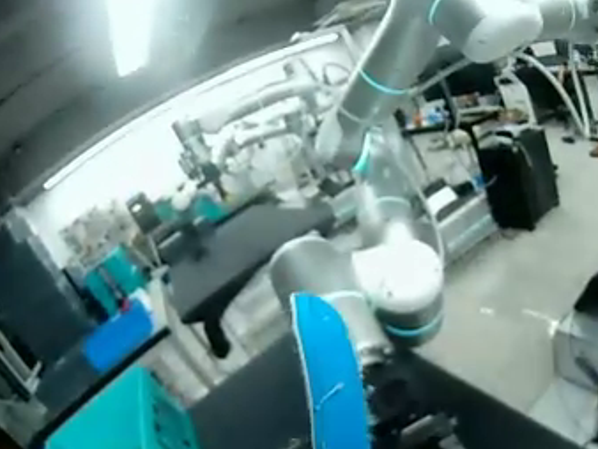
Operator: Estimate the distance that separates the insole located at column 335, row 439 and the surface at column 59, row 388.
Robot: ~1.65 m
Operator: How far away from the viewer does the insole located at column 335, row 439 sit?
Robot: ~0.09 m
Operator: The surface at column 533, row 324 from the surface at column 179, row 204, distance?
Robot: ~1.76 m
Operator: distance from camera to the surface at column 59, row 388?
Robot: ~1.23 m
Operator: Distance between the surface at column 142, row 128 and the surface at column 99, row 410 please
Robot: ~5.89 m
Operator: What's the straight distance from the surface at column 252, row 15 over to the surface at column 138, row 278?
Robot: ~5.18 m
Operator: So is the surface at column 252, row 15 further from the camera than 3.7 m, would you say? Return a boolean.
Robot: true
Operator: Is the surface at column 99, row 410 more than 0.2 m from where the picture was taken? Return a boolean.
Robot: true
